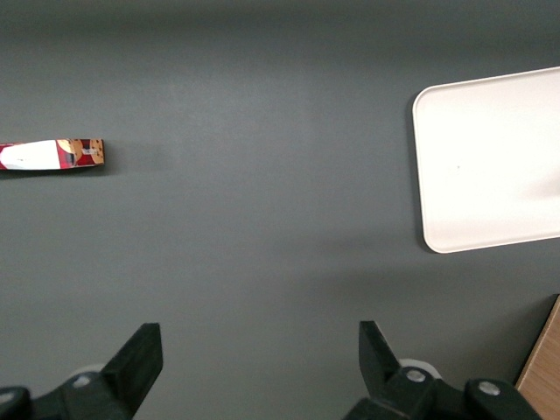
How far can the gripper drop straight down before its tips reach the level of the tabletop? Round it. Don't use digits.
Forty centimetres.
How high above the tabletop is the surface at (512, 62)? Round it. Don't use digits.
Zero centimetres.
